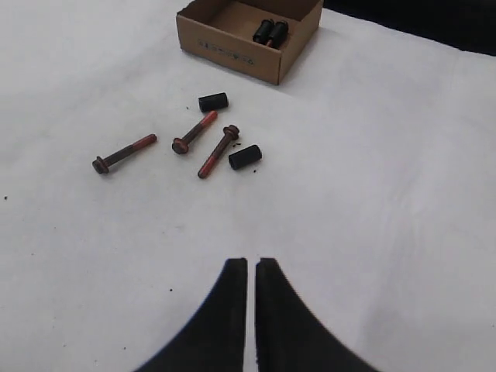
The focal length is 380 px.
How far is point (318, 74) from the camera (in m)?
0.514
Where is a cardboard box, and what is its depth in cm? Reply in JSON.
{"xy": [228, 51], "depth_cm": 49.4}
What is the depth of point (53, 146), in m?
0.435
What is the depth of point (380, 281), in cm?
35.1
